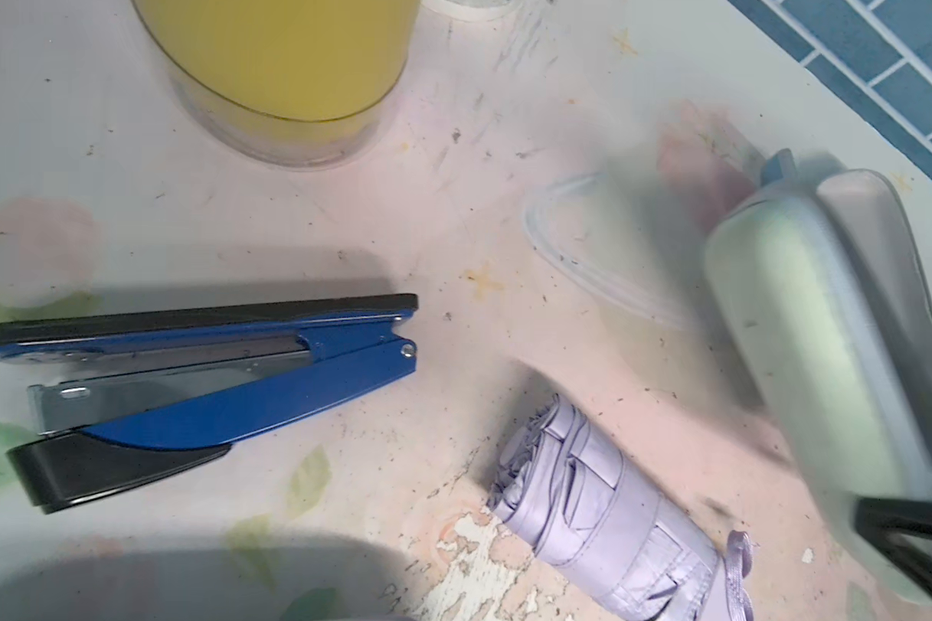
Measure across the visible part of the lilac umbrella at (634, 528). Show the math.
Real size ≈ 6.5 cm
Edge pixels: (585, 593), (663, 491)
Size in pixels = √((663 − 585)² + (593 − 491)²) = 128 px
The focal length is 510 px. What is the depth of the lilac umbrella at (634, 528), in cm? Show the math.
Depth = focal length × real size / size in pixels = 510 × 6.5 / 128 = 25.9 cm
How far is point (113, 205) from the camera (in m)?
0.22
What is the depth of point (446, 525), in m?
0.26
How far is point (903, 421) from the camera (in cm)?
21.0
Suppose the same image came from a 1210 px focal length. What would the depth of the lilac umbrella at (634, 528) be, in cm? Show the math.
Depth = focal length × real size / size in pixels = 1210 × 6.5 / 128 = 61.4 cm
